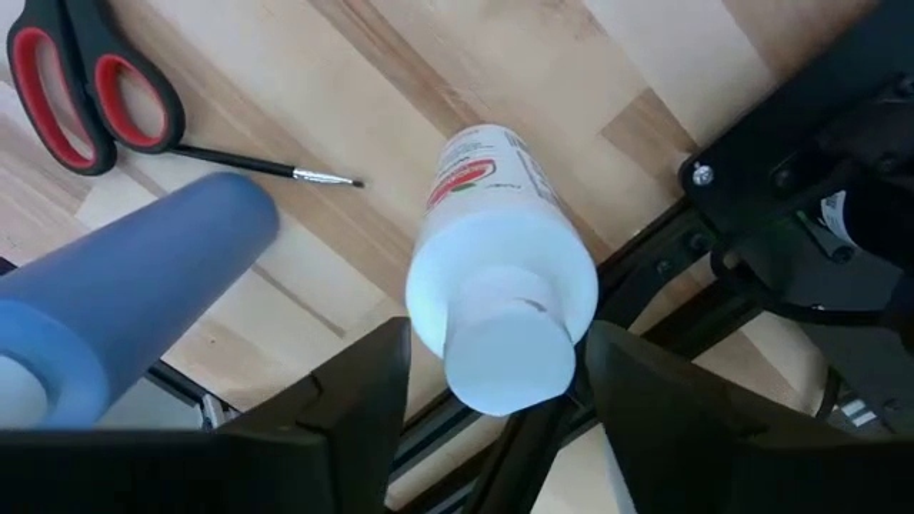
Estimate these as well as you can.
Q: Measure the white paint bottle seen at (503,271) to the white cap seen at (509,344), straight line. Give it in centimetres.
A: 2.1
Q: For a 5 cm opening, is the white cap seen at (509,344) narrow enough? Reply YES or NO.
A: YES
Q: Checking: how far is the white cap seen at (509,344) from my camera right now? Give it in centimetres.
A: 10.1
Q: Give me the range from the camera to the white paint bottle seen at (503,271). Give it in centimetres.
A: 11.5
